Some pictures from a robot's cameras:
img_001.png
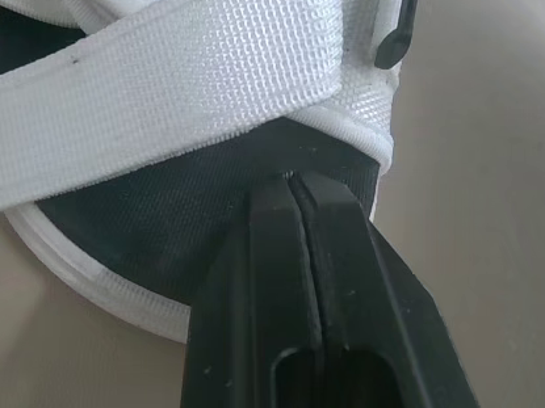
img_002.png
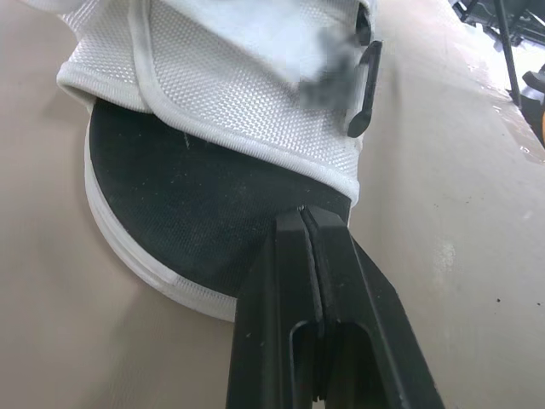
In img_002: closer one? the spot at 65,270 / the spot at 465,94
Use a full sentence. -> Of the spot at 65,270 and the spot at 465,94, the camera is closer to the spot at 65,270.
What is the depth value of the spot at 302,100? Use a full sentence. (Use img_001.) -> From the lens, the spot at 302,100 is about 8.9 cm away.
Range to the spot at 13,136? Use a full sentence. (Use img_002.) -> From the look of it, the spot at 13,136 is 12.4 cm from the camera.
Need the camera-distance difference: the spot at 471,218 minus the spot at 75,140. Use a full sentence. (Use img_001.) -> With the spot at 75,140 set to zero depth, the spot at 471,218 sits at 5.8 cm.
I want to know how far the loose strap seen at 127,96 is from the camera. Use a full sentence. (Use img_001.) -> The camera is separated from the loose strap seen at 127,96 by 8.4 cm.
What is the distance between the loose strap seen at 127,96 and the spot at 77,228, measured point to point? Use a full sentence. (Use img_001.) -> The distance of the loose strap seen at 127,96 from the spot at 77,228 is about 2.7 cm.
